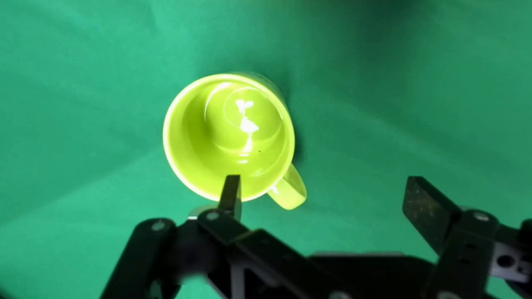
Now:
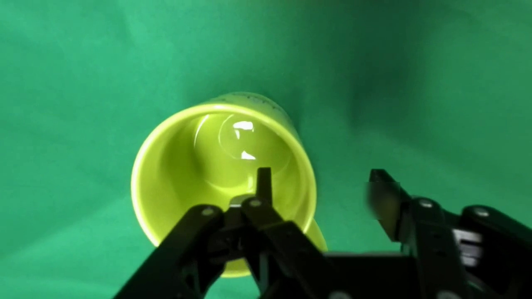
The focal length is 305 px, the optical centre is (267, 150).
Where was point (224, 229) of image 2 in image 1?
on the gripper
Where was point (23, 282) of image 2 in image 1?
[62, 225]
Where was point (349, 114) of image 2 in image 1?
[328, 91]
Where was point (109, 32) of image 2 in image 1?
[138, 20]
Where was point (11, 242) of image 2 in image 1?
[54, 191]
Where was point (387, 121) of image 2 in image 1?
[359, 96]
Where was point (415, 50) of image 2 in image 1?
[381, 39]
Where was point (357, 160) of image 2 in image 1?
[334, 128]
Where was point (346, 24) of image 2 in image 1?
[326, 17]
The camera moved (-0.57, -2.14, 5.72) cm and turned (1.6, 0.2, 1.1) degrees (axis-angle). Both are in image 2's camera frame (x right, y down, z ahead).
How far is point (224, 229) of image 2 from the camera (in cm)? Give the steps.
In image 1: it moves with the camera, so can't triangulate
Depth by eye ≈ 11.4 cm
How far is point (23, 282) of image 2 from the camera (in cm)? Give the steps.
In image 1: (62, 225)
Lens distortion: small
With the camera's turn undone = (62, 225) rotated by (-1.6, -0.2, -1.1) degrees = (60, 238)
Shift in y = 238 - 282 = -44 px
Pixels from centre = 238 - 150 = 88 px
Depth = (focal length × move down - pixels from centre × move ahead) / shift = (305 × (-2.14) - 88 × 5.72) / (-44) = (-652.7 - 503.36) / (-44) = -1156.06 / (-44) = 26.3 cm
